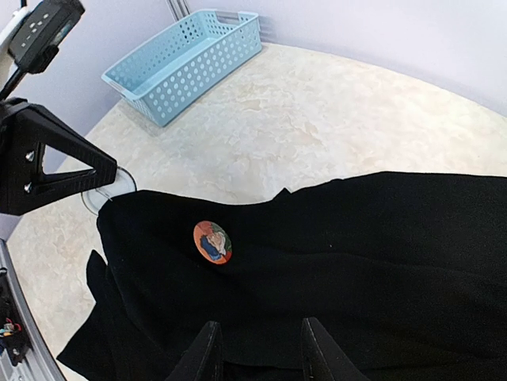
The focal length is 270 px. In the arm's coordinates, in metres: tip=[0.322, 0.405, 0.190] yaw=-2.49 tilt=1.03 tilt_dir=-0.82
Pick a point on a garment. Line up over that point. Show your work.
Garment: pixel (393, 258)
Spot straight below the gripper: (288, 341)
Offset right in the picture ~ 0.116 m
Offset up in the picture ~ 0.071 m
Picture right, in the arm's axes = (cos(yaw), sin(yaw)) = (cos(-2.49), sin(-2.49)) = (-0.795, -0.606)
Picture up, in the arm's axes = (-sin(yaw), cos(yaw)) = (0.606, -0.795)
Move = offset right * picture right + offset up * picture up = 0.116 * (-0.795, -0.606) + 0.071 * (0.606, -0.795) = (-0.049, -0.127) m
Goal = tip + move = (0.322, 0.405) + (-0.049, -0.127) = (0.273, 0.278) m
Distance to move = sqrt((-0.049)**2 + (-0.127)**2) = 0.136 m
Lined up to begin with (within 0.02 m)? 0.136 >= 0.02, so no
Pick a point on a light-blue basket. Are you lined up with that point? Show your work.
Light-blue basket: pixel (162, 94)
Spot straight below the gripper: (288, 341)
Offset right in the picture ~ -0.170 m
Offset up in the picture ~ 0.351 m
Picture right, in the arm's axes = (cos(yaw), sin(yaw)) = (cos(-2.49), sin(-2.49)) = (-0.795, -0.606)
Picture up, in the arm's axes = (-sin(yaw), cos(yaw)) = (0.606, -0.795)
Move = offset right * picture right + offset up * picture up = -0.170 * (-0.795, -0.606) + 0.351 * (0.606, -0.795) = (0.348, -0.176) m
Goal = tip + move = (0.322, 0.405) + (0.348, -0.176) = (0.670, 0.229) m
Distance to move = sqrt(0.348**2 + (-0.176)**2) = 0.390 m
Lined up (within 0.02 m)? 0.390 >= 0.02, so no
